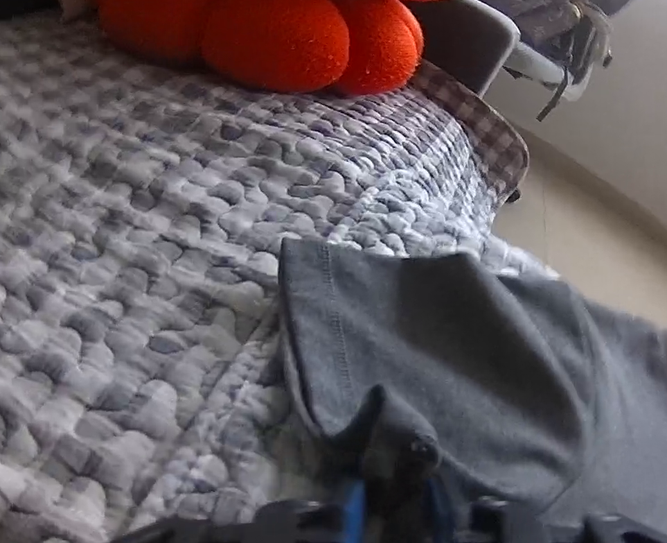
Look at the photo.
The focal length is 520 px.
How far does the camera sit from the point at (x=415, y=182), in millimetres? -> Depth: 422 mm.
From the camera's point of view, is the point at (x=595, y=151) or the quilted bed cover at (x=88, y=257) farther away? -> My answer is the point at (x=595, y=151).
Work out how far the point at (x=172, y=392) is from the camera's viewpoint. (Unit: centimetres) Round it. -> Depth: 18 cm.
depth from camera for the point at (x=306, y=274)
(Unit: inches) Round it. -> Roughly 9 in from the viewpoint.
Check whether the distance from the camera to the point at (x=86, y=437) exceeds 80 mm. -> yes
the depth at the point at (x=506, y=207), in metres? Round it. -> Maybe 1.54 m.
